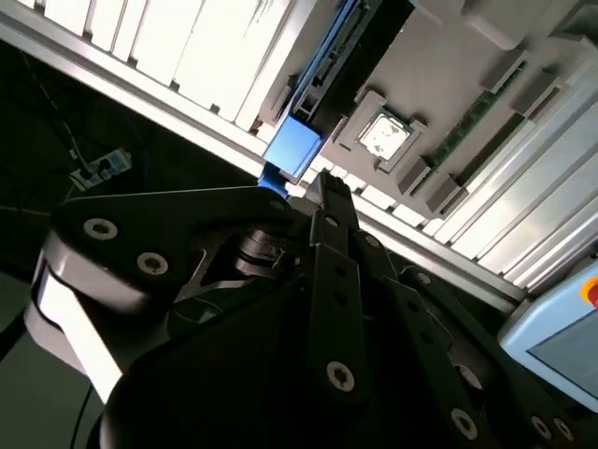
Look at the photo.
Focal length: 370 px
distance camera the spot at pixel (245,310)
Use centimeters. Round it. Just the number. Answer: 8
distance camera the spot at pixel (354,317)
Use centimeters. Round it. Just the number. Answer: 8
distance camera the spot at pixel (565,106)
Use centimeters. Round it. Just the number. Answer: 32
distance camera the spot at pixel (25,271)
Use centimeters. Round it. Just the number. Answer: 152
distance camera the spot at pixel (388,289)
Use centimeters. Round it. Just the number. Answer: 10
distance camera the spot at pixel (470,277)
Use centimeters. Round it. Just the number. Answer: 43
How much distance separates the camera from the spot at pixel (169,112), in centimeters? Round it. Just the number. Answer: 34
